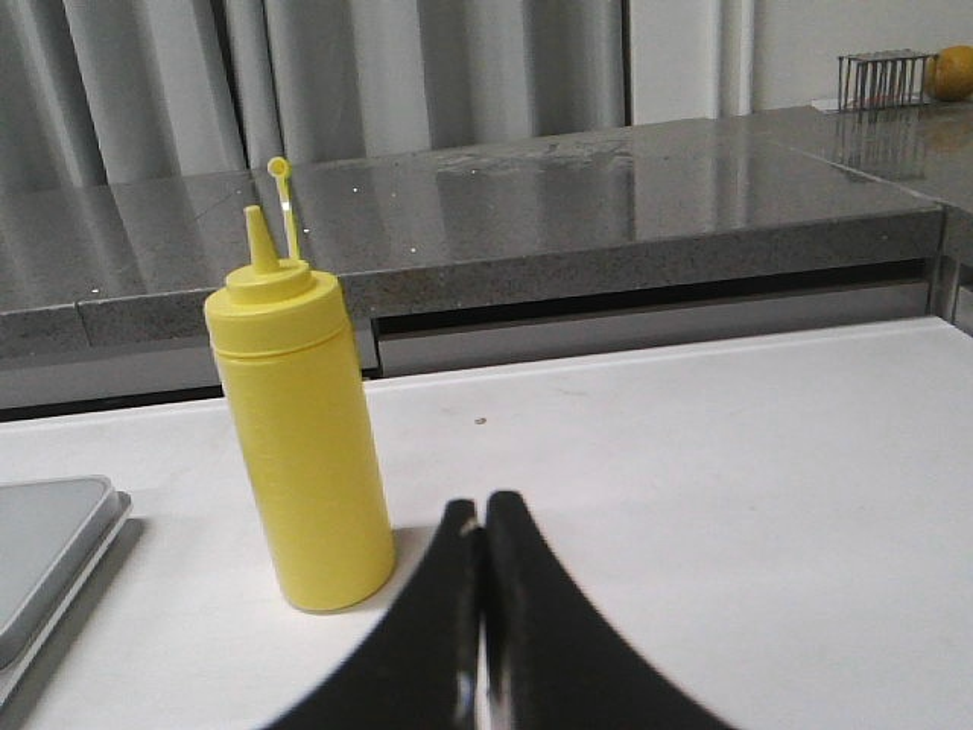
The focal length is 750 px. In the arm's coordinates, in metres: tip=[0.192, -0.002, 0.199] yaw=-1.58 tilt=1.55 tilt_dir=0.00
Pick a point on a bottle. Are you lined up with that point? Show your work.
Bottle: pixel (304, 441)
Going straight down, the gripper lands: below the image
Error right in the image ~ -0.095 m
Error up in the image ~ 0.199 m
Image right, in the arm's axes = (cos(yaw), sin(yaw)) = (cos(-1.58), sin(-1.58)) = (-0.009, -1.000)
Image up, in the arm's axes = (-sin(yaw), cos(yaw)) = (1.000, -0.009)
Move = error right * image right + error up * image up = -0.095 * (-0.009, -1.000) + 0.199 * (1.000, -0.009) = (0.200, 0.093) m
Goal = tip + move = (0.192, -0.002) + (0.200, 0.093) = (0.392, 0.091) m
Distance to move = sqrt(0.200**2 + 0.093**2) = 0.221 m
Lined up (within 0.02 m)? 0.221 >= 0.02, so no
